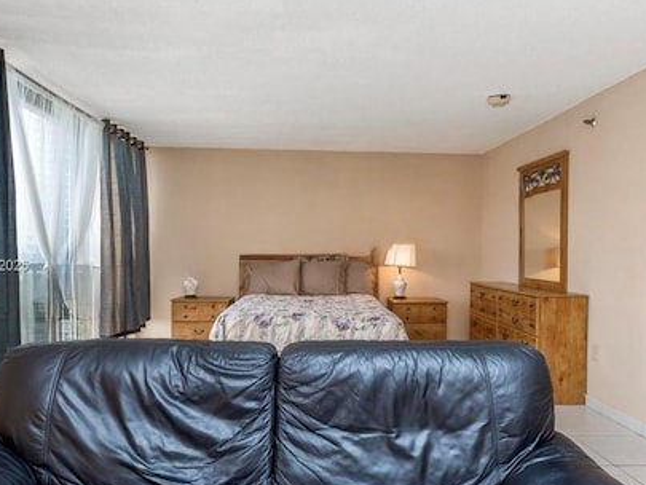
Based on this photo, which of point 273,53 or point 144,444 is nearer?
point 144,444

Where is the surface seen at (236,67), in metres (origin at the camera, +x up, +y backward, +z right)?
(1.15, -3.61, -0.57)

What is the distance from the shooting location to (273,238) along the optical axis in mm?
6389

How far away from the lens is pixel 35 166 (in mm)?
4018

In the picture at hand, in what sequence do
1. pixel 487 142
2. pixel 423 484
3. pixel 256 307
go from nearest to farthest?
pixel 423 484
pixel 256 307
pixel 487 142

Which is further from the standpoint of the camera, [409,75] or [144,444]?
[409,75]

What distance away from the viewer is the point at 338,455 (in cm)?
177

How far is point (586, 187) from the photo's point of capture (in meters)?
4.26

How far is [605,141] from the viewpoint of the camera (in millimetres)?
4001

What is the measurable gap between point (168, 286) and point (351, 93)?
3410 millimetres

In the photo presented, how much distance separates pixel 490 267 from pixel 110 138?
4356mm

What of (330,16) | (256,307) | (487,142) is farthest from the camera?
(487,142)

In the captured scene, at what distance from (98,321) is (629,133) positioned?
184 inches

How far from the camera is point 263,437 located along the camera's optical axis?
1798mm

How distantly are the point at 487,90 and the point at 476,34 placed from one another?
3.52 feet

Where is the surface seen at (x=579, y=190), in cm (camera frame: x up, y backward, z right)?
(42, -436, 211)

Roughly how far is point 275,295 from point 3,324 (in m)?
2.89

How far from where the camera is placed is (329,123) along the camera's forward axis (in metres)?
5.12

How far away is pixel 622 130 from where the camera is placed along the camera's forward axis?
378 centimetres

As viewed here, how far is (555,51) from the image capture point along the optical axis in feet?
10.7

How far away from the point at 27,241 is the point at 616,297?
13.9ft

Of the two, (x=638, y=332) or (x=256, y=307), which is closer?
(x=638, y=332)

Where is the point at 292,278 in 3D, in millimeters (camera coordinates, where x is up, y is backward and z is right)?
(-410, -6003, -338)
